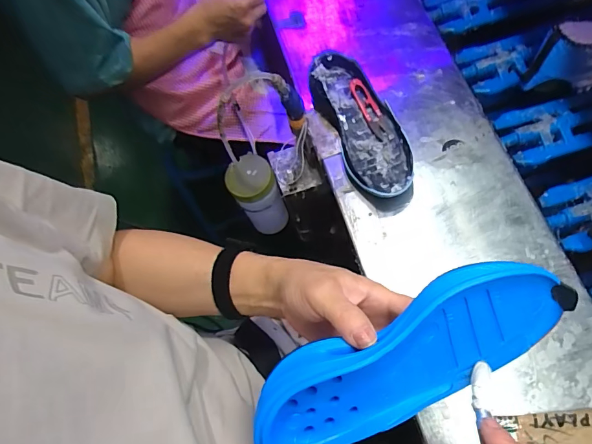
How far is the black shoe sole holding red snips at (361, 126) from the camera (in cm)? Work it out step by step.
Edge pixels: (325, 51), (398, 199)
Physical span ~ 22.8 cm
Span in the image = sqrt((398 - 325)**2 + (199 - 51)**2) = 165 px
Focal length ~ 390 px
Depth = focal length * physical span / span in the image = 390 * 22.8 / 165 = 53.9 cm
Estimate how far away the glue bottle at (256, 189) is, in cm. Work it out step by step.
Edge pixels: (237, 159), (283, 230)
Physical span ~ 14.4 cm
Span in the image = sqrt((283 - 237)**2 + (230 - 159)**2) = 85 px
Depth = focal length * physical span / span in the image = 390 * 14.4 / 85 = 66.1 cm
